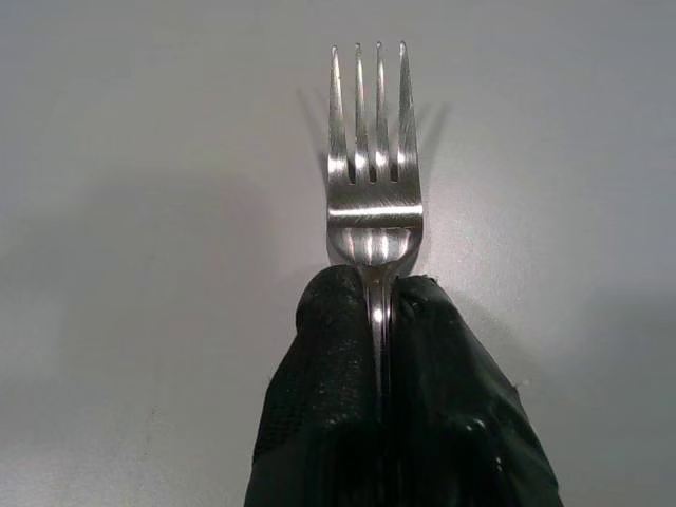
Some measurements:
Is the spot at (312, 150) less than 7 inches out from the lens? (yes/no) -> Yes.
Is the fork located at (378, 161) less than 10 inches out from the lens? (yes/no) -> Yes.
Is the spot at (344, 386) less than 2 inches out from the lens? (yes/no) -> No.
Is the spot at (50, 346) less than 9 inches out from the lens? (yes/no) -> Yes.
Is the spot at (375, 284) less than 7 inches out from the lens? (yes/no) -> Yes.
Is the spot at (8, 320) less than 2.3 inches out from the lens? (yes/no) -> No.
